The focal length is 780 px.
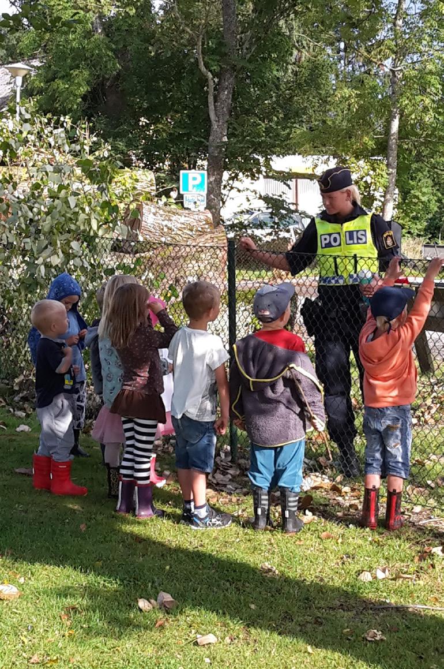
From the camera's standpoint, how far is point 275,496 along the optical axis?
5328 mm

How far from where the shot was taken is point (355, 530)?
4.64 m

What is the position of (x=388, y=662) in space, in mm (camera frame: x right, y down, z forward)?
(688, 1353, 3203)

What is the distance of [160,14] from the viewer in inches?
984

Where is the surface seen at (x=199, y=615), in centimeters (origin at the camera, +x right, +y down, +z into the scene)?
(-11, 130, 360)

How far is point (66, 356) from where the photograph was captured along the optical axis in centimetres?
518

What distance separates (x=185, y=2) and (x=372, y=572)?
21.2m

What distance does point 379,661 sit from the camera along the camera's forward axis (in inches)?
127

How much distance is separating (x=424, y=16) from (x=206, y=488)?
1260cm

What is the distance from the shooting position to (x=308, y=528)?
471 cm

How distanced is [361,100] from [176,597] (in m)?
15.0

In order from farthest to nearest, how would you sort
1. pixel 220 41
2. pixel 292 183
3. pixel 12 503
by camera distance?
pixel 292 183 → pixel 220 41 → pixel 12 503

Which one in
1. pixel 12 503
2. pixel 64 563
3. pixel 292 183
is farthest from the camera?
pixel 292 183

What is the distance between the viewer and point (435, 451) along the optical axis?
632 centimetres

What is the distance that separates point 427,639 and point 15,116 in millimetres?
6229

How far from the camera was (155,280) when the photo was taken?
6684 millimetres

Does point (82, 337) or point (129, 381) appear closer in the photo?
point (129, 381)

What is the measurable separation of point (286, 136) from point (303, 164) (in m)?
8.08

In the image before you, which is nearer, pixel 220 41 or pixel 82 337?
pixel 82 337

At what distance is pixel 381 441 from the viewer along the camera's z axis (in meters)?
4.62

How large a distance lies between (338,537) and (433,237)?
34.9 m

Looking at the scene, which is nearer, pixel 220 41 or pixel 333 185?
pixel 333 185

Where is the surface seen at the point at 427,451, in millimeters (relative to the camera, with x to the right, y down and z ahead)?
(1669, 950, 6309)
